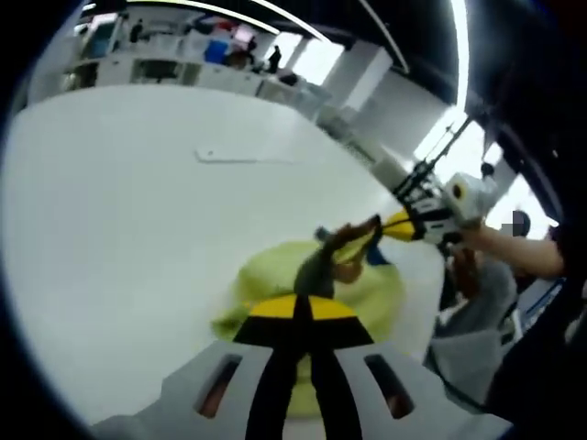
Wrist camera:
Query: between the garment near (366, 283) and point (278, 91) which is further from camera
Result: Point (278, 91)
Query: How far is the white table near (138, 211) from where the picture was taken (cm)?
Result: Roughly 20.1 centimeters
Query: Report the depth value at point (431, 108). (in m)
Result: Roughly 3.449 meters
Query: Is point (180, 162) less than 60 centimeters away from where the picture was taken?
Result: Yep
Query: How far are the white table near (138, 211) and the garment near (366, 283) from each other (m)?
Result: Roughly 0.336 meters
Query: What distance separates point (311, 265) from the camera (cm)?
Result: Roughly 13.7 centimeters
